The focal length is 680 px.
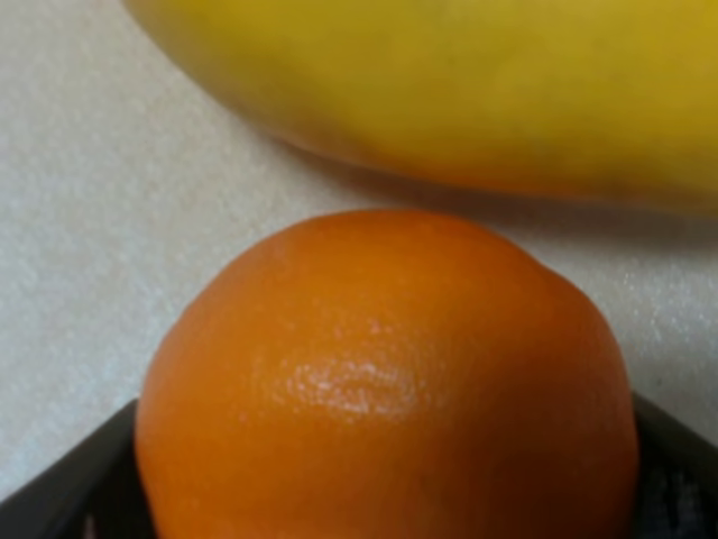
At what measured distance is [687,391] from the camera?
0.475 ft

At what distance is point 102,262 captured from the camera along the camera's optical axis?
136mm

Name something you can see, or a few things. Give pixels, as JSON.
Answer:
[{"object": "yellow fruit", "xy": [449, 79]}, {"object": "orange fruit", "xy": [387, 383]}]

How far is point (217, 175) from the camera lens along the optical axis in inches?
5.14

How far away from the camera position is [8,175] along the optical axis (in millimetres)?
131

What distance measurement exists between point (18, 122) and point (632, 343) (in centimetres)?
12.7

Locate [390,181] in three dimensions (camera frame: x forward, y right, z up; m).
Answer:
(0.131, 0.006, 0.017)

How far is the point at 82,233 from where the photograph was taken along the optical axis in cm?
13.4

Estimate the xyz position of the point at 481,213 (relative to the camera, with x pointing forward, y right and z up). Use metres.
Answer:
(0.133, 0.023, 0.011)

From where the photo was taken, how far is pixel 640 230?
134mm

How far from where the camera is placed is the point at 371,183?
0.429ft

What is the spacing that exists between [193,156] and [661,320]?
9.8 centimetres

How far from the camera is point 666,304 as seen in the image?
139 mm

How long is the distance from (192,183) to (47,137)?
2.7 cm
